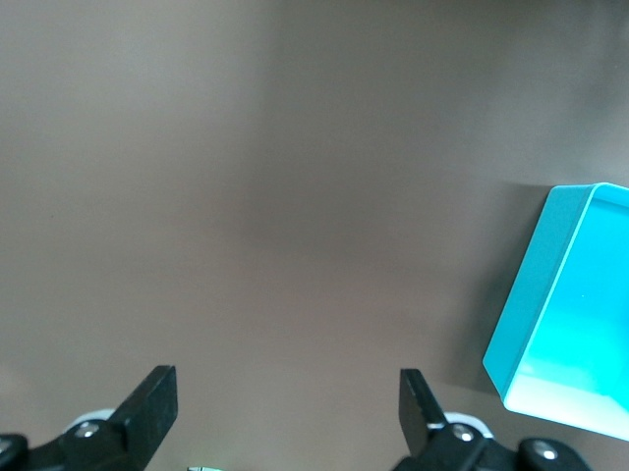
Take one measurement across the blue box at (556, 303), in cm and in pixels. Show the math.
True span ≈ 32.5 cm
Edge pixels: (556, 186), (556, 421)
Span in the image = 421 − 186 = 235 px
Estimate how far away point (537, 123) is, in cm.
52.5
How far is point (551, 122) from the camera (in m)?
0.524
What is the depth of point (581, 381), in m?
0.614
